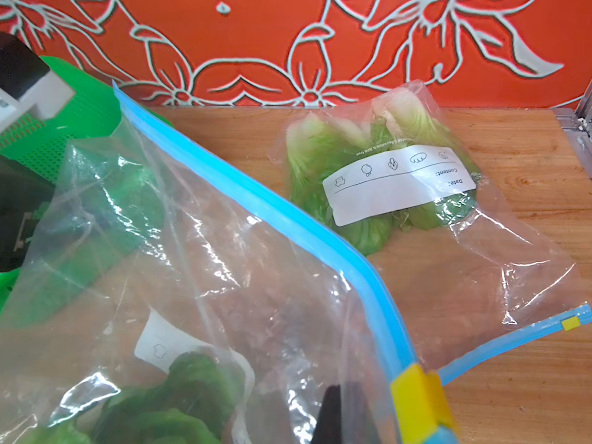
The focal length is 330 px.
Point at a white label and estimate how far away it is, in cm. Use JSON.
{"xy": [395, 180], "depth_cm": 31.1}
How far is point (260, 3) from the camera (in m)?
0.481
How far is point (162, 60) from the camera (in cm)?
54.5
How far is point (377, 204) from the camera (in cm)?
30.4
